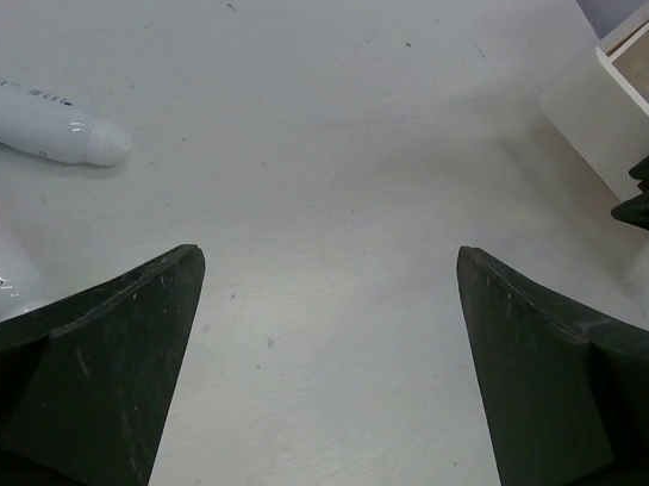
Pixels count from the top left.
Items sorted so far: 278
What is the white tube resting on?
The white tube is resting on a pale, slightly marked flat surface.

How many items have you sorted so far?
278 items.

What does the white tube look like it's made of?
Probably plastic.

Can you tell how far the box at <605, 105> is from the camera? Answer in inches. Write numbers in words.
Sixteen inches

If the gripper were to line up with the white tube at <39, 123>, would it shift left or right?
Left

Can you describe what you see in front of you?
I'm looking down at a pale, mostly empty surface with small specks on it, and my two dark gripper fingers are open at the bottom. A white tube and part of another whitish object are at the left edge. At the right edge there is part of a white box-like container with something dark beside it.

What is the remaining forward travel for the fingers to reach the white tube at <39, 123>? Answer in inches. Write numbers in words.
Six inches

